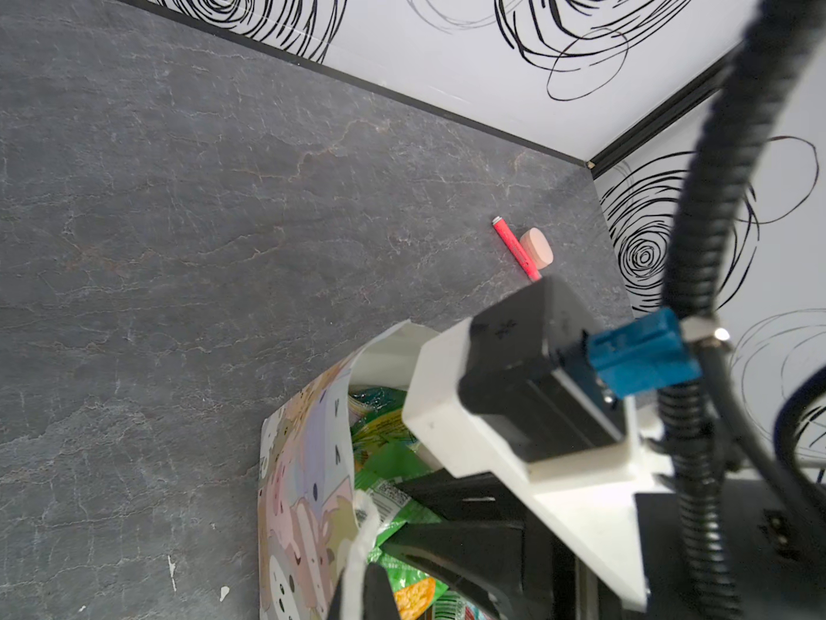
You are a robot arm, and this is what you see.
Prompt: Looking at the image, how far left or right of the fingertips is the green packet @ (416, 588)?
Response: 2.6 cm to the right

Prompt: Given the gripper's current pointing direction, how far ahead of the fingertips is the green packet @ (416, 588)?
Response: 6.3 cm

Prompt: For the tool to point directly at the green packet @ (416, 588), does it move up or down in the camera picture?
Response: down

